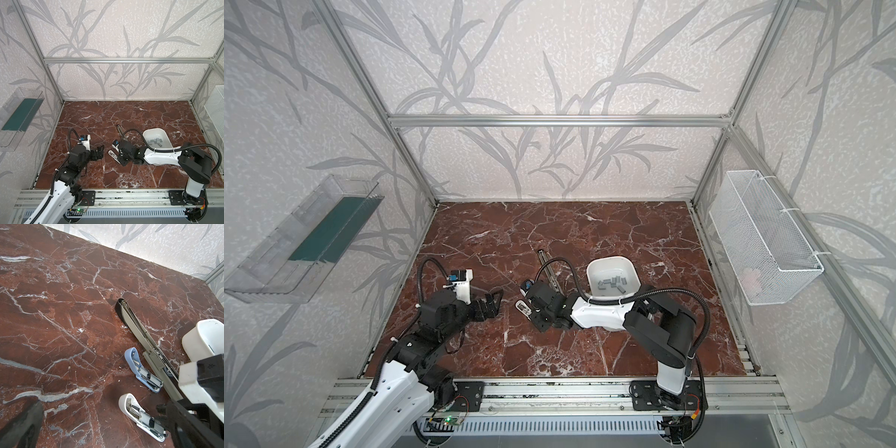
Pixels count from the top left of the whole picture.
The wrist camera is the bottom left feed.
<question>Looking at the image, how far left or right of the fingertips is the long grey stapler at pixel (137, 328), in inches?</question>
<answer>Right: 3.2 in.</answer>
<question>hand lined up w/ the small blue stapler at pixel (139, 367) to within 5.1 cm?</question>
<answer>No.</answer>
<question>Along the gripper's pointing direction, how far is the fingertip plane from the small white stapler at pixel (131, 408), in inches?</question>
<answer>2.8 in.</answer>
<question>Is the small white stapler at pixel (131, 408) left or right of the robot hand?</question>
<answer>Right.</answer>
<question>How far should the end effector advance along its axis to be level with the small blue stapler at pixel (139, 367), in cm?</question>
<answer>14.0 cm.</answer>
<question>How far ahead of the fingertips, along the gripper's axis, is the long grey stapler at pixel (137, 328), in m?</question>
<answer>0.207 m.</answer>
